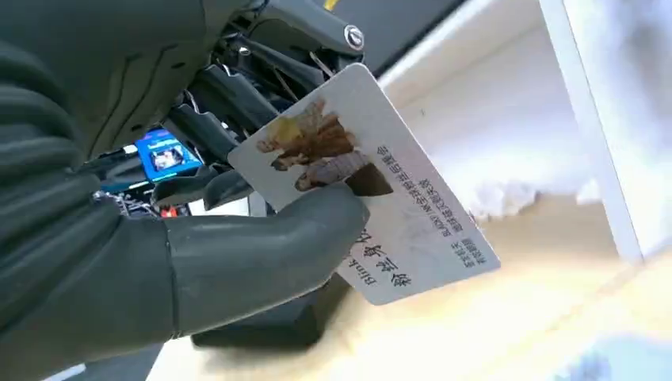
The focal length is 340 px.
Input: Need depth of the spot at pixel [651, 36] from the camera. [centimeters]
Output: 25.9
